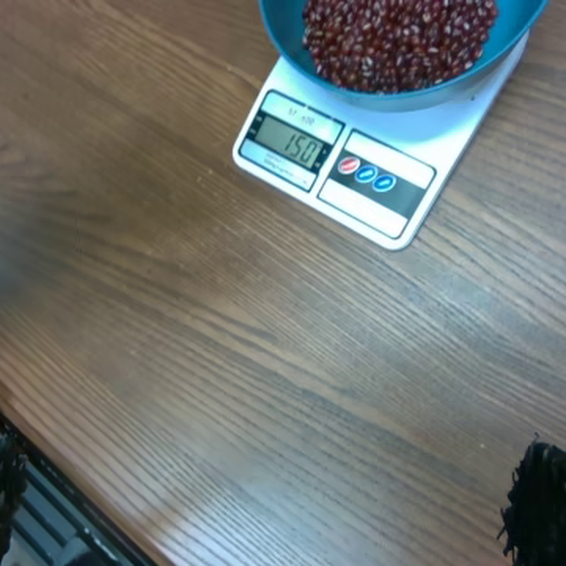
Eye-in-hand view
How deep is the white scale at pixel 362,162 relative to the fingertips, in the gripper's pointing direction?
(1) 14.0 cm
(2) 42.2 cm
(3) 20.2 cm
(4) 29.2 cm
4
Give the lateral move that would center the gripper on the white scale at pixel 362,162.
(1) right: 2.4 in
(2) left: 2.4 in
1
